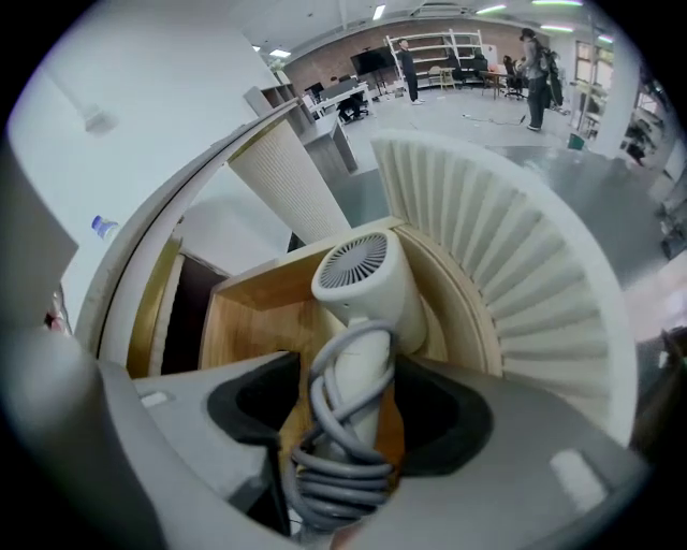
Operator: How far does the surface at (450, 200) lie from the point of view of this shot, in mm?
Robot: Roughly 71 mm.
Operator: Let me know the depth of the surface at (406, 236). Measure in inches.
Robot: Roughly 4.8 in.
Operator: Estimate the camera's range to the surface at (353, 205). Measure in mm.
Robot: Roughly 1245 mm.
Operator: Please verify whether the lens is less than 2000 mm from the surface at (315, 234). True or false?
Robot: True.
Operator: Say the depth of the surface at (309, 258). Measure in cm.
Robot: Roughly 16.3 cm.
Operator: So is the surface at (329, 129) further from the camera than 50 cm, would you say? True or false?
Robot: True.
